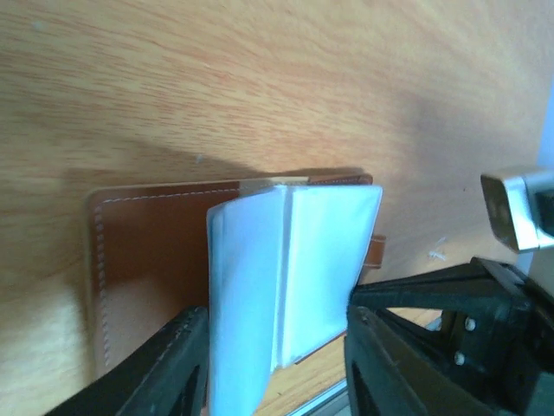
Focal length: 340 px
As the gripper's camera sees it, which way, up or down, to aim at the card holder at (147, 234)?
=> Up
What's the forward offset of the card holder at (147, 234) from the fingertips along the tool axis in cm? Roughly is fine.
=> 3 cm
To grab the card holder at (147, 234), do I steer left or right?
=> Left
